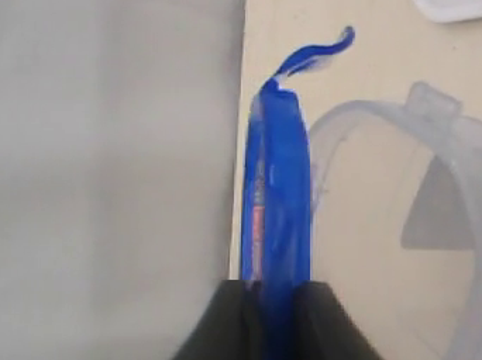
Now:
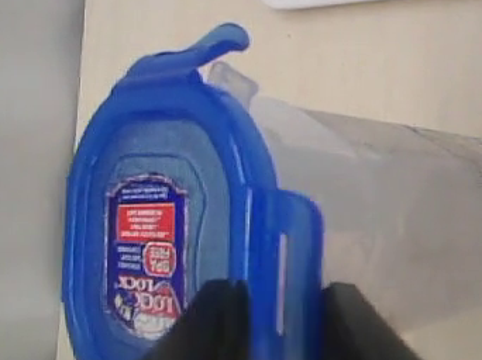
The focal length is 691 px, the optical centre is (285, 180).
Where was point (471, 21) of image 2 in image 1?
out of view
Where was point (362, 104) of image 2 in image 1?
out of view
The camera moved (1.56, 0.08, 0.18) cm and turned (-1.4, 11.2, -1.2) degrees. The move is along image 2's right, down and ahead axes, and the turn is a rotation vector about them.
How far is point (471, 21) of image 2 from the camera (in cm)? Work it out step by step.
Match in image 1: out of view, so can't triangulate
Depth ≈ 29.7 cm
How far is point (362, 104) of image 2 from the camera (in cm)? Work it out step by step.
Match in image 1: out of view, so can't triangulate
Depth ≈ 34.1 cm
